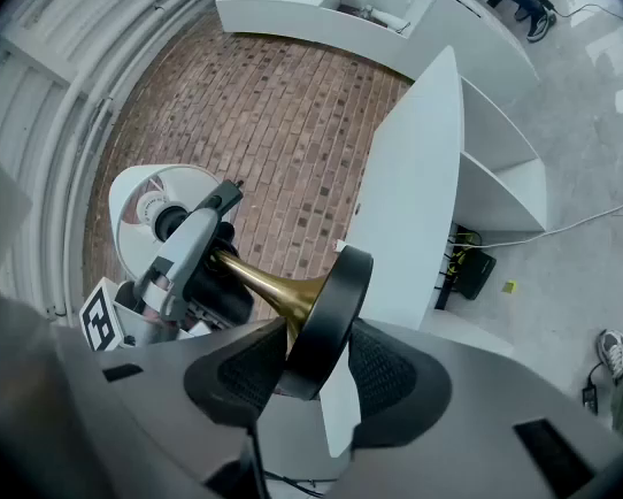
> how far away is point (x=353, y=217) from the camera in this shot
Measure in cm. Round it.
83 cm.
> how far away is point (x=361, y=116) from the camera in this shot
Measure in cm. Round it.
80 cm.
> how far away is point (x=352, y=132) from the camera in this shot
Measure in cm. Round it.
81 cm.
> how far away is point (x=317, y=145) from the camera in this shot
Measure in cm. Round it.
80 cm.
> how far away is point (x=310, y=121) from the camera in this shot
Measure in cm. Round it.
78 cm.
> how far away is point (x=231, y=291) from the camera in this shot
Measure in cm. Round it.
18 cm.
